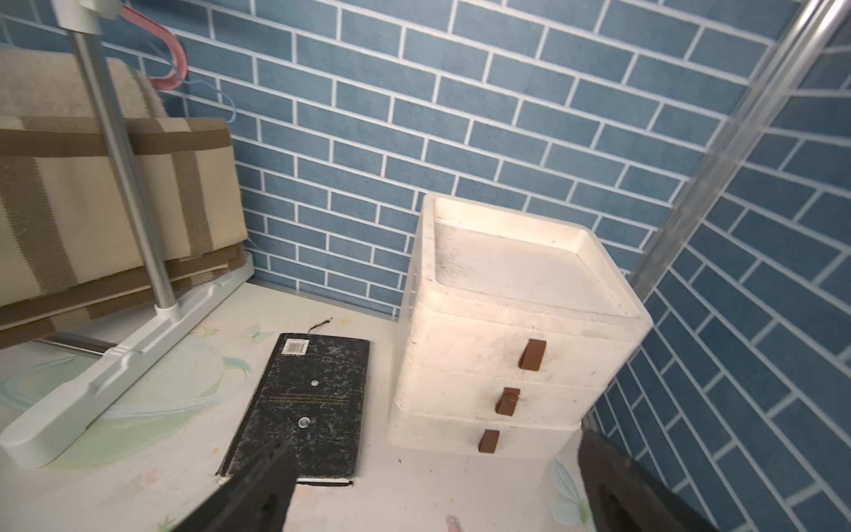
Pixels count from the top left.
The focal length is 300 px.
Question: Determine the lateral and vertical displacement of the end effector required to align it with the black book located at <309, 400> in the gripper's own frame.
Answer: left 17.5 centimetres / down 25.1 centimetres

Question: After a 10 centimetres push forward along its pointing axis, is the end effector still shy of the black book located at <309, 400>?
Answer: yes

